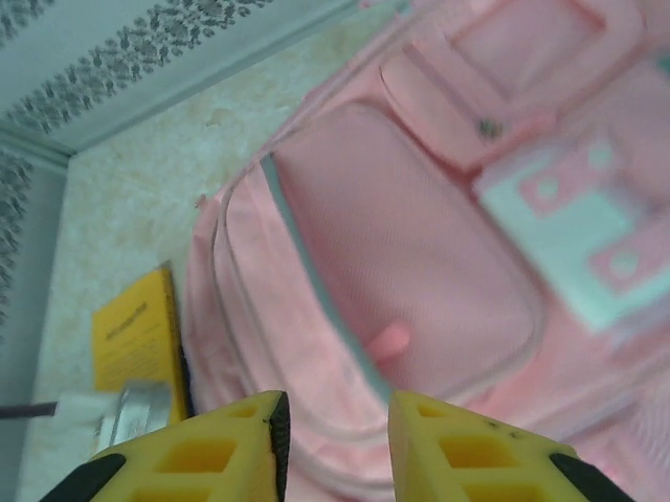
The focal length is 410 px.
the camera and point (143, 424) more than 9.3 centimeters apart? yes
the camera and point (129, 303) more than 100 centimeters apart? no
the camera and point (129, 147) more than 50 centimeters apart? yes
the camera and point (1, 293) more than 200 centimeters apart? no
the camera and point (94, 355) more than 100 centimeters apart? no
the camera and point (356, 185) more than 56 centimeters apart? no
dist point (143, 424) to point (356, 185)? roughly 18.6 centimeters
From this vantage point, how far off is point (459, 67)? roughly 29.7 centimeters
